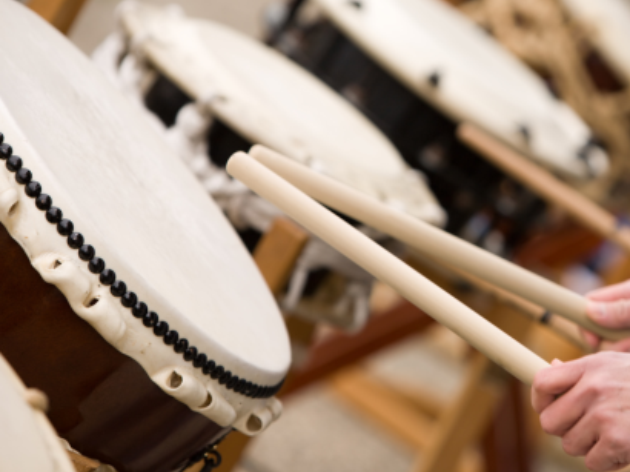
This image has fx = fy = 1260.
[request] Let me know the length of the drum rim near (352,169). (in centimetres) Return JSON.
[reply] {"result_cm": 29.0}
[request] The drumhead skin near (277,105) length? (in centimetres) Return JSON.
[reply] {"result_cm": 28.9}
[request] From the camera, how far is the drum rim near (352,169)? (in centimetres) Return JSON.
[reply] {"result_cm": 93.4}
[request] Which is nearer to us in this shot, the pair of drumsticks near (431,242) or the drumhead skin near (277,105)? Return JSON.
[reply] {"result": "pair of drumsticks"}
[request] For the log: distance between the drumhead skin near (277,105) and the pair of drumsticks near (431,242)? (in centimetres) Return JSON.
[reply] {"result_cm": 22.9}
